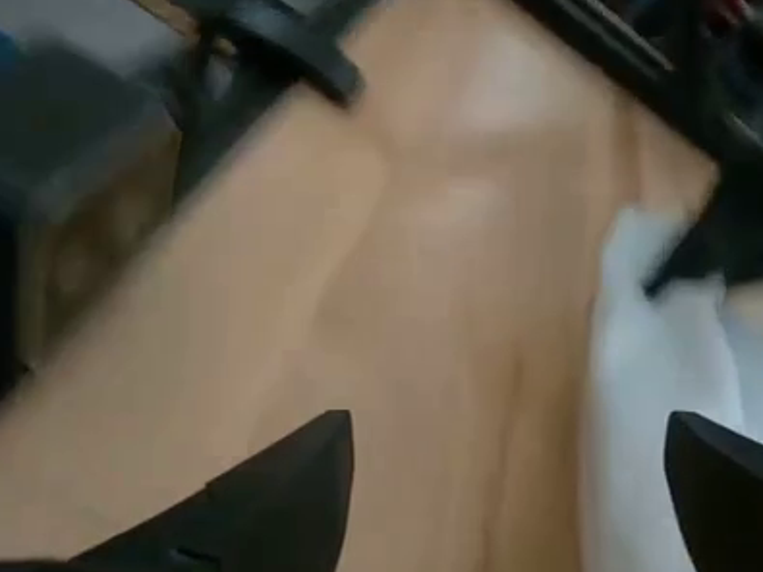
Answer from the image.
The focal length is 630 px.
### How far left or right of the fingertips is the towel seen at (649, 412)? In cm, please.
right 6.2

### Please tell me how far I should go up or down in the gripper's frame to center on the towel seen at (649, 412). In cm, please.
down 5.6

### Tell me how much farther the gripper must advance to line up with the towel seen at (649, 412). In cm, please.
11.2

